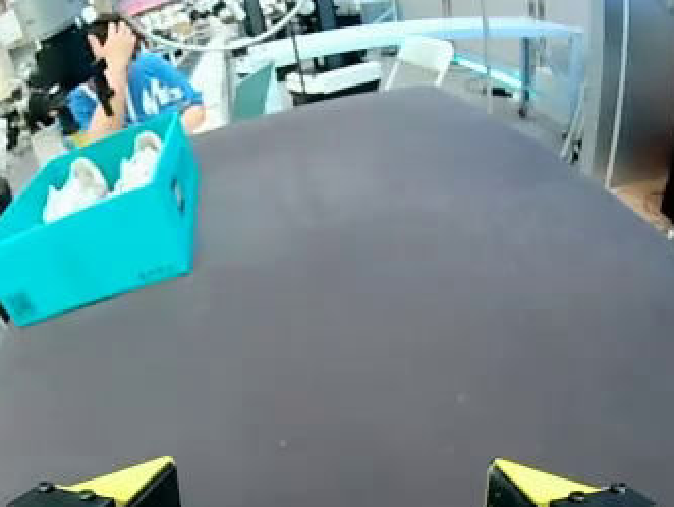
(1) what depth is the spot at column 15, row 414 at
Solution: 38.5 cm.
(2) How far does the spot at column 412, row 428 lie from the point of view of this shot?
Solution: 32.8 cm.
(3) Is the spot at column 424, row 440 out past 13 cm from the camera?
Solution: Yep.
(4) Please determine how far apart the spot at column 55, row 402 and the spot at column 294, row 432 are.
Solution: 29.3 cm.
